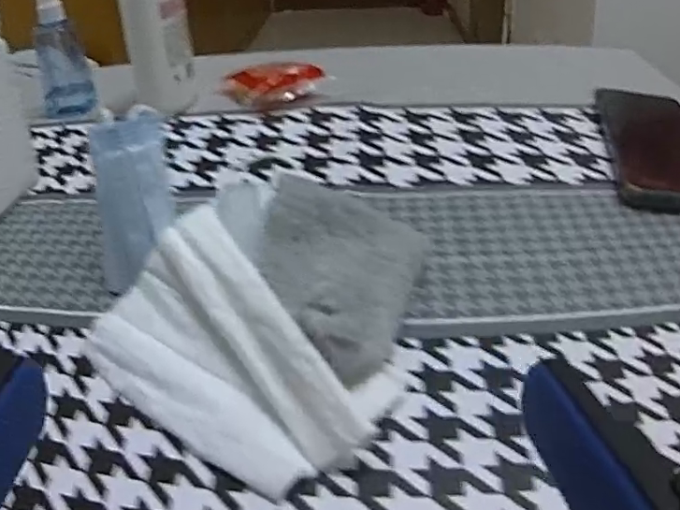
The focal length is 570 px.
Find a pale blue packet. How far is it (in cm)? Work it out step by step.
Position in the image: (132, 196)
Edges: (125, 114), (142, 269)
Apparent size = √((142 − 125)² + (269 − 114)²) = 156 px
Actual size ≈ 7.1 cm
Distance = focal length × actual size ÷ apparent size = 570 × 7.1 ÷ 156 = 25.9 cm
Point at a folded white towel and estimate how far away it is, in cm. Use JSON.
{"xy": [230, 355], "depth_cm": 21.5}
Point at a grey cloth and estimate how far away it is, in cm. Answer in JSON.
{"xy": [337, 274], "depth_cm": 22.6}
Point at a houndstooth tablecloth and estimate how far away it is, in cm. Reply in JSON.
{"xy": [469, 494], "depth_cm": 16.4}
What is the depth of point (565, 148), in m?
0.357
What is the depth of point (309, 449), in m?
0.183
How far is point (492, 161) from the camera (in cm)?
35.2
